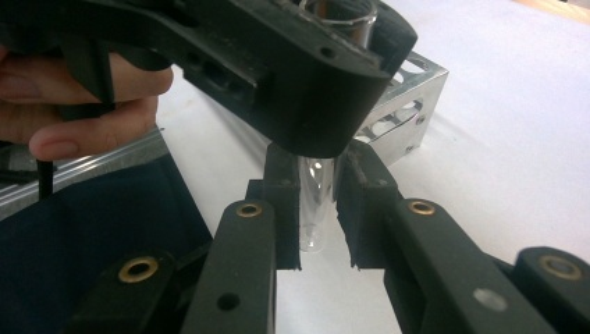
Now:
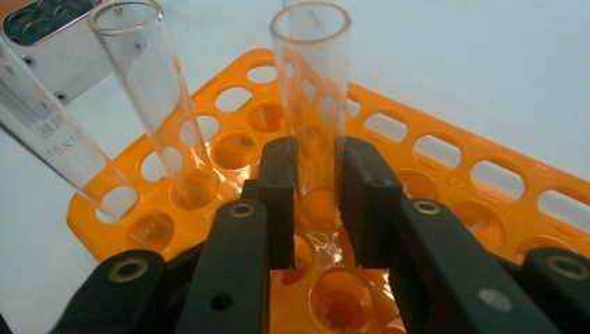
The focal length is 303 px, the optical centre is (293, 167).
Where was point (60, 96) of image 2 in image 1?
hidden
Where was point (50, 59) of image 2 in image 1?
hidden
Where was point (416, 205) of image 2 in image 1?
on the gripper
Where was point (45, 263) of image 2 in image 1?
out of view
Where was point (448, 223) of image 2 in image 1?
on the gripper
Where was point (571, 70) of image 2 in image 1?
out of view
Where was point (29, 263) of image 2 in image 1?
out of view
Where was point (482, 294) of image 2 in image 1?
on the gripper
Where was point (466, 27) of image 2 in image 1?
out of view
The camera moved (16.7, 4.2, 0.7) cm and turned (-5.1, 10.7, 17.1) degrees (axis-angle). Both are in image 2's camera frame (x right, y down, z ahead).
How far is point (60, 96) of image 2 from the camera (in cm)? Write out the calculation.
In image 1: hidden, so can't triangulate
Depth by eye ≈ 22.0 cm
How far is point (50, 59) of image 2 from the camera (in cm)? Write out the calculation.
In image 1: hidden, so can't triangulate
Depth by eye ≈ 20.5 cm
